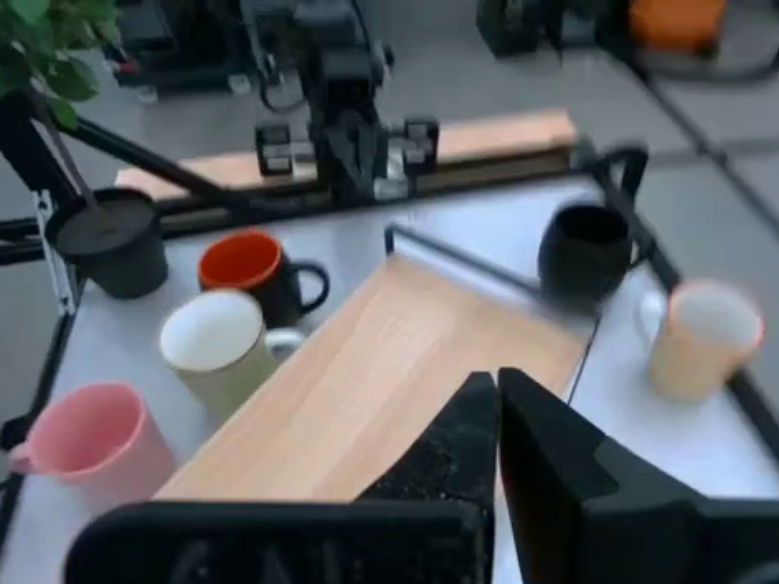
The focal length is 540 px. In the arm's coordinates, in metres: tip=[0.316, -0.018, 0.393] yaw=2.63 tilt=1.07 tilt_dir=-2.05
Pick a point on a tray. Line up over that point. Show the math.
Tray: at (387, 380)
Where the gripper would land: below the image
Gap right in the image: about -0.062 m
Gap up in the image: about 0.167 m
Image right, in the arm's axes = (cos(yaw), sin(yaw)) = (cos(2.63), sin(2.63)) = (-0.872, 0.490)
Image up, in the arm's axes = (-sin(yaw), cos(yaw)) = (-0.490, -0.872)
Move = gap right * image right + gap up * image up = -0.062 * (-0.872, 0.490) + 0.167 * (-0.490, -0.872) = (-0.028, -0.176) m
New position = tip + move = (0.316, -0.018) + (-0.028, -0.176) = (0.288, -0.194) m
Distance to move = sqrt((-0.028)^2 + (-0.176)^2) = 0.178 m
Lined up before moving (within 0.02 m)? 0.178 >= 0.02, so no
